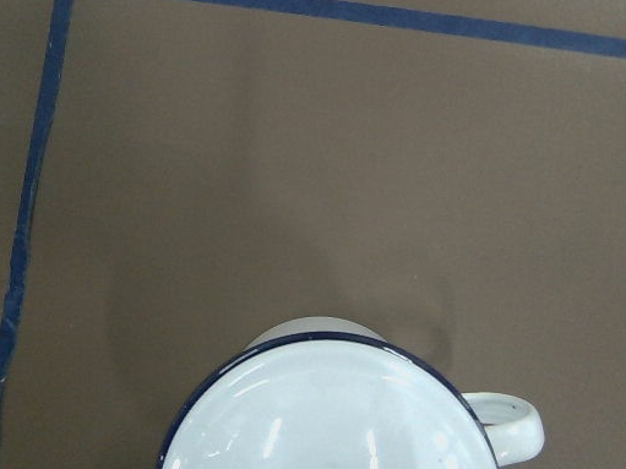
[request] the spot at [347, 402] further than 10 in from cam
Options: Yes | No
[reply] No
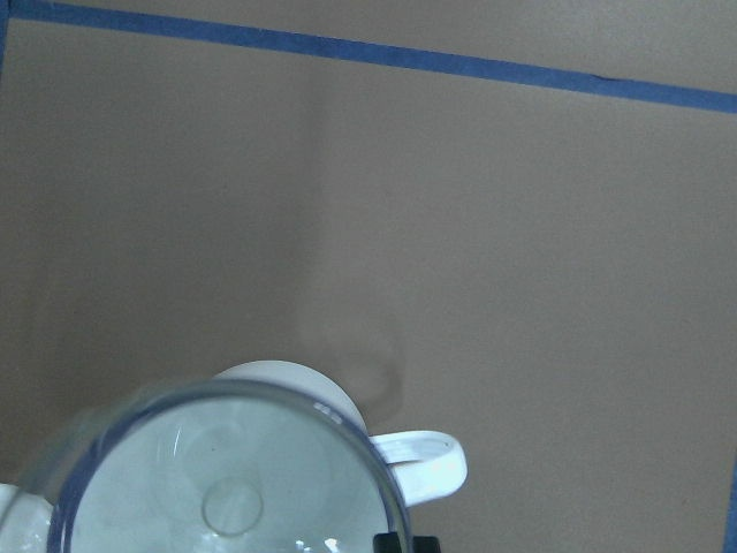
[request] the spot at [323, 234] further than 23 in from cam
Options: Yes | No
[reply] No
